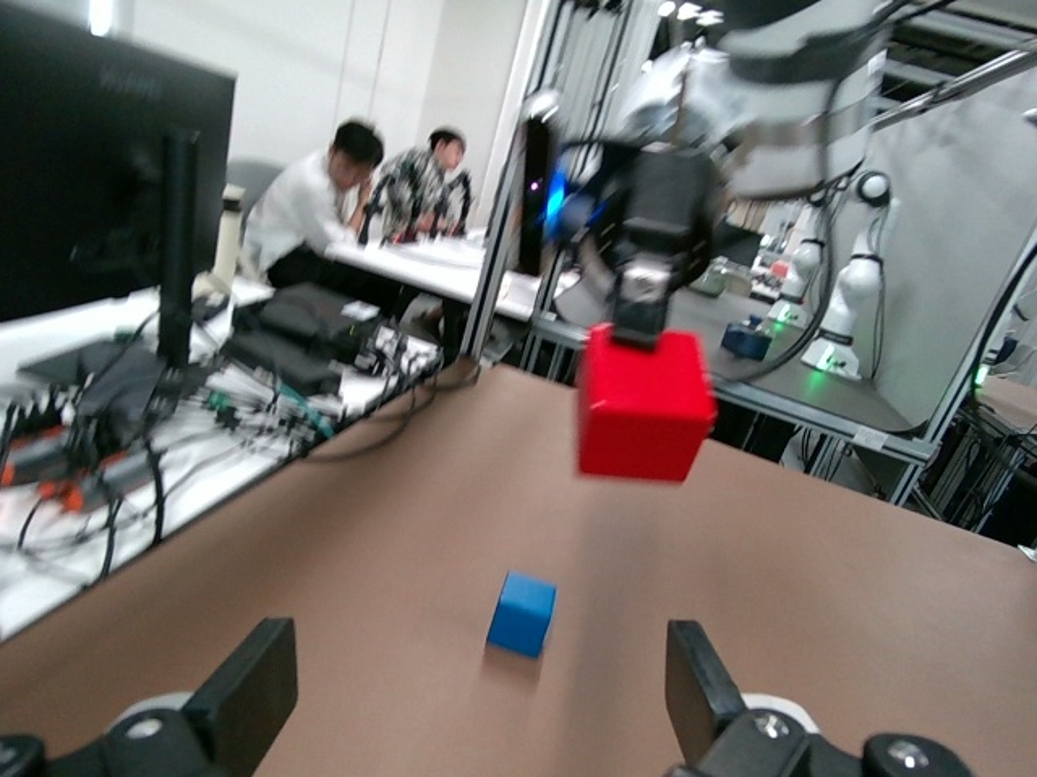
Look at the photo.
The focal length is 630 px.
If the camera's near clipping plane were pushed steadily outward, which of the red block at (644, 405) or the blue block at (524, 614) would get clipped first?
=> the red block
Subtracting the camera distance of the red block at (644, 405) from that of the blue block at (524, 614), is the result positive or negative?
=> positive
